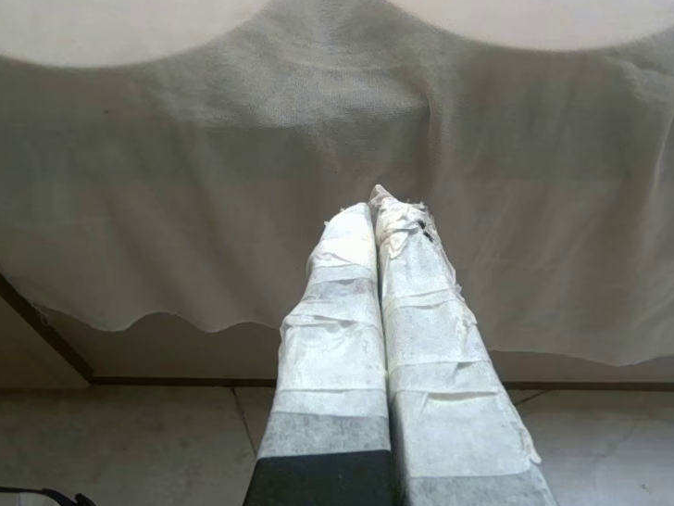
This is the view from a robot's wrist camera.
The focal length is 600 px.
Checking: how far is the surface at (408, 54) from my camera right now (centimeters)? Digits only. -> 32.5
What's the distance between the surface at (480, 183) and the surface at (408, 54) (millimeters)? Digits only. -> 87
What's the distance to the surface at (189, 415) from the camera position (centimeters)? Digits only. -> 68.2
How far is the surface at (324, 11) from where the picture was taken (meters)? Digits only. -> 0.347
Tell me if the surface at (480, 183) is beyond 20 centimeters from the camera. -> Yes
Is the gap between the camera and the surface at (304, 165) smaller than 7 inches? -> No
